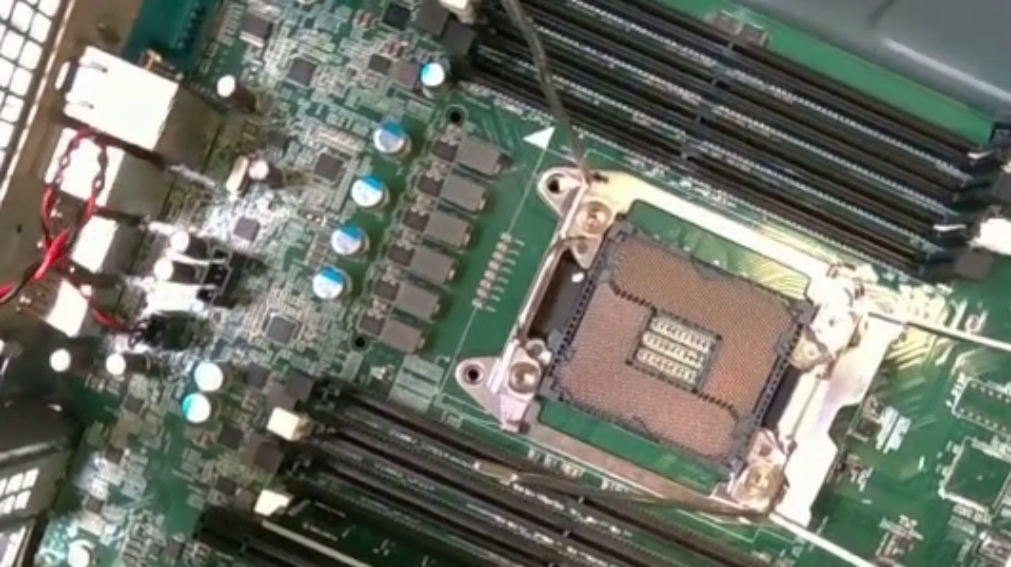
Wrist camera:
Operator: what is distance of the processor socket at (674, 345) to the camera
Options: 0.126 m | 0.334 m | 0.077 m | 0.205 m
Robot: 0.205 m
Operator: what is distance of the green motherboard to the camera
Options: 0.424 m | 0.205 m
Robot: 0.205 m
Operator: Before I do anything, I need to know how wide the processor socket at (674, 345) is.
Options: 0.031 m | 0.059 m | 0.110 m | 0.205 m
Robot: 0.059 m
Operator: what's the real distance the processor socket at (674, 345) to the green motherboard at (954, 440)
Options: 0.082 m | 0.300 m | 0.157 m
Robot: 0.082 m
